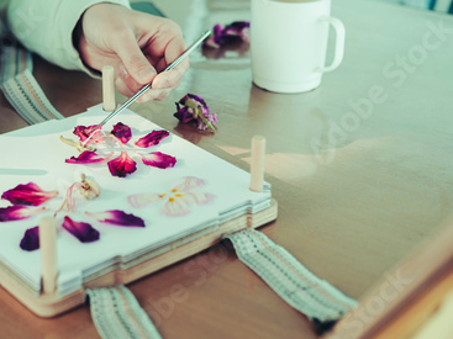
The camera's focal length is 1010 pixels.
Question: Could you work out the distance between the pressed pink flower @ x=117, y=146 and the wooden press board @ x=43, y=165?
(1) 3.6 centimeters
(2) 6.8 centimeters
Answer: (2)

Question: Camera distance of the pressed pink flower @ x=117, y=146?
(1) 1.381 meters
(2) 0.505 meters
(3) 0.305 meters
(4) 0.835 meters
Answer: (4)

